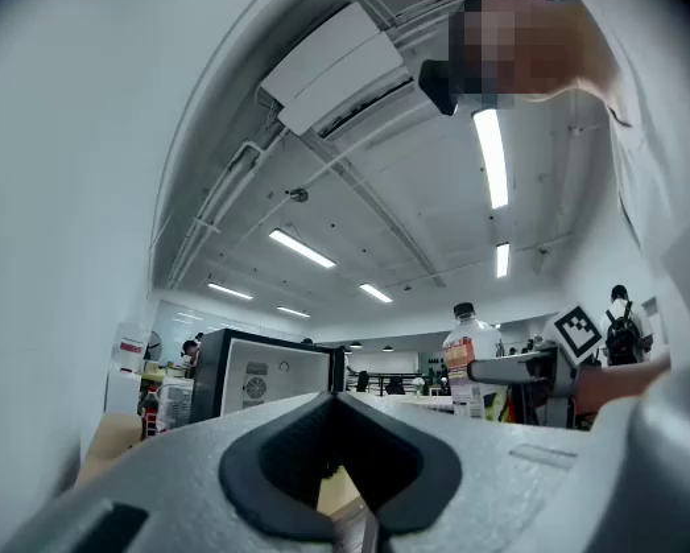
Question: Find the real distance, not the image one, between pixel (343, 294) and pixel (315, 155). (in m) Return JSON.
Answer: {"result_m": 4.75}

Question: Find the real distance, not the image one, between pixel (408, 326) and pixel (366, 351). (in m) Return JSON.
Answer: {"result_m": 1.51}

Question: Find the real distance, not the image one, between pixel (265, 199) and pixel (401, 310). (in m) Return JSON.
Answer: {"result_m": 4.65}

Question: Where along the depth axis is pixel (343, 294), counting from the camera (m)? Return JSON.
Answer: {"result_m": 6.46}

